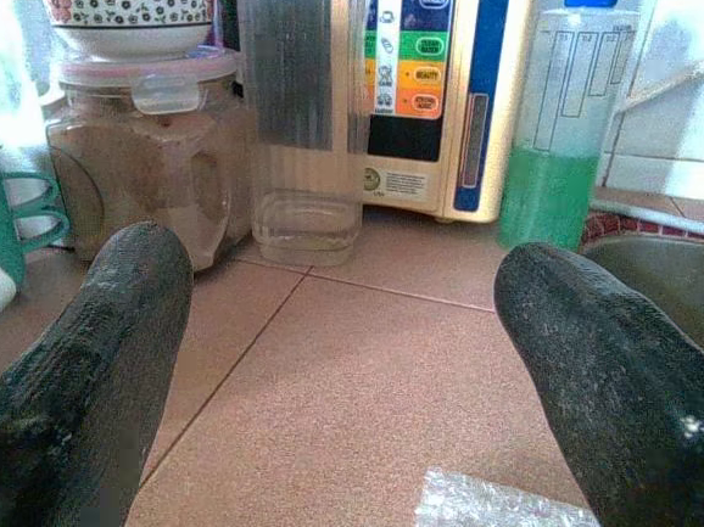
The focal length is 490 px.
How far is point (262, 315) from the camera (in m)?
0.32
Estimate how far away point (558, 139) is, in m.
0.33
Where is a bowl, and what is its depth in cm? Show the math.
Location: (123, 12)
Edges: (48, 12), (212, 12)
Size in the image = 212 - 48 = 164 px
Physical size ≈ 9.5 cm
Depth = focal length × physical size / size in the image = 490 × 9.5 / 164 = 28.4 cm
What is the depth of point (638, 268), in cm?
44.3
